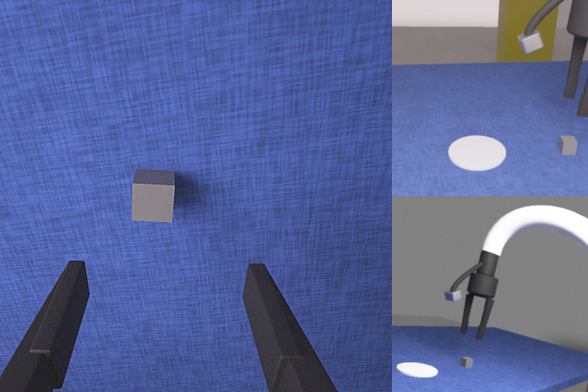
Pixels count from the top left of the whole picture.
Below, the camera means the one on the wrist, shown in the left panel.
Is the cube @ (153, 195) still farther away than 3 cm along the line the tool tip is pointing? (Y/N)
Y.

